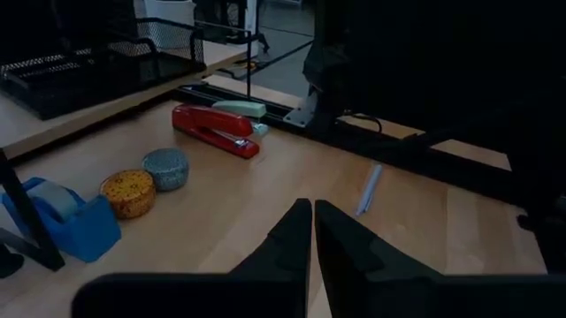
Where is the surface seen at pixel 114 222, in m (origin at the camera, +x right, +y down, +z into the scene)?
(-0.196, 0.070, 0.327)

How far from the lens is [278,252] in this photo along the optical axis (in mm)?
65

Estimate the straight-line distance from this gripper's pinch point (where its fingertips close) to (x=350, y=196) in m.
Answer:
0.351

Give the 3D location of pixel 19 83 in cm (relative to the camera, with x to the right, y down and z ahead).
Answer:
(-29.2, -8.6, 31.1)

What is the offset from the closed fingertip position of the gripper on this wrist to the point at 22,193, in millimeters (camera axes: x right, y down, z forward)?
(-253, 10, 152)

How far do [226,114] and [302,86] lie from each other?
8.178 ft

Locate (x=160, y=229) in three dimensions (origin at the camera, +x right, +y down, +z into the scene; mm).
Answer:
(-157, 85, 360)

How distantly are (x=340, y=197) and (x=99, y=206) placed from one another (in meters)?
0.316

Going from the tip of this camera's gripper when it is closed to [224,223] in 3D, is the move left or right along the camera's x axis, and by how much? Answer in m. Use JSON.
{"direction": "left", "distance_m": 0.090}

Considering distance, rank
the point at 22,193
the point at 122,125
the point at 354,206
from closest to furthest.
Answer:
the point at 22,193, the point at 354,206, the point at 122,125

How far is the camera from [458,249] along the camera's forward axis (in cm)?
37.5

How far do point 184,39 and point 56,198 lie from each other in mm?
315

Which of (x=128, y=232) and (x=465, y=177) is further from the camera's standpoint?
(x=465, y=177)

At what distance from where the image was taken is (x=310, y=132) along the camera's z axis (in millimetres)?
573

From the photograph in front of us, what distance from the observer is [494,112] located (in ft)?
1.460

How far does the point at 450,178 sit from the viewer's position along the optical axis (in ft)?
1.611

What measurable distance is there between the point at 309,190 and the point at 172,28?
35.5cm

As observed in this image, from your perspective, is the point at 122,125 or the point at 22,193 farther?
the point at 122,125

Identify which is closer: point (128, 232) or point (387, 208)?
point (128, 232)

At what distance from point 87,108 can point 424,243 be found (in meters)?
0.439

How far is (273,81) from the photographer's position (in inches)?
116.00

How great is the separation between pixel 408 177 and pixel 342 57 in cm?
23.7

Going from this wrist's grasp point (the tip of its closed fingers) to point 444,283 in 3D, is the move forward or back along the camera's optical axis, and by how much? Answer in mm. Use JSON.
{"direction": "back", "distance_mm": 75}

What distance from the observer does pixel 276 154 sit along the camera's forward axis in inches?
20.78

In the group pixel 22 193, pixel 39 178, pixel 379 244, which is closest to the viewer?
pixel 379 244

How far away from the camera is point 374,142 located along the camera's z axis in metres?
0.548

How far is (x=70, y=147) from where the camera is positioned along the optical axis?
48.8cm
